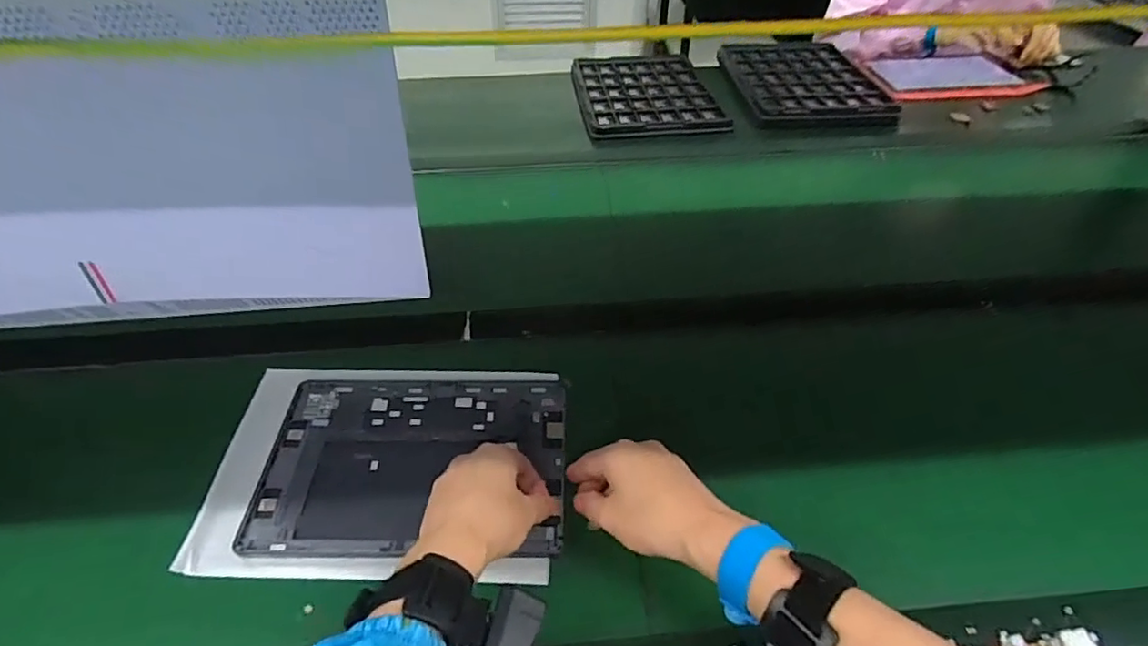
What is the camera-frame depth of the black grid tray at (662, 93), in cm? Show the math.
Edges: (580, 112), (718, 103)
Physical size across the line of sight ≈ 24.4 cm
Size in pixels = √((718 − 580)² + (112 − 103)²) = 138 px
Focal length ≈ 590 px
Distance from the camera = focal length × physical size / size in pixels = 590 × 24.4 / 138 = 104.3 cm
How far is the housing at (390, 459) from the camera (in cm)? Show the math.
Edges: (261, 471), (564, 467)
Physical size across the line of sight ≈ 26.3 cm
Size in pixels = √((564 − 261)² + (471 − 467)²) = 303 px
Distance from the camera = focal length × physical size / size in pixels = 590 × 26.3 / 303 = 51.2 cm
